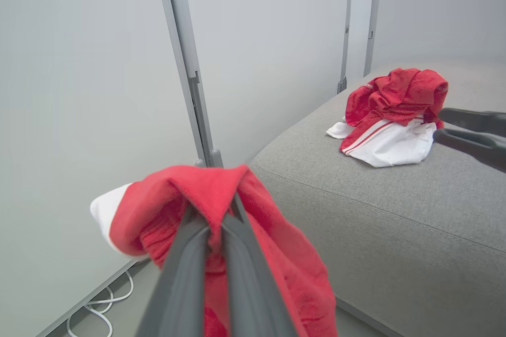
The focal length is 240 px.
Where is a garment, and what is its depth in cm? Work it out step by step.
Pixel: (401, 98)
Edge pixels: (365, 161), (423, 70)
Size in pixels = sqrt((423 - 365)^2 + (161 - 70)^2) = 108 px
Actual size ≈ 16.7 cm
Distance = focal length * actual size / size in pixels = 240 * 16.7 / 108 = 37.1 cm
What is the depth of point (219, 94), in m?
0.77
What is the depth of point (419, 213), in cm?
32.8
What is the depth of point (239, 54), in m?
0.79
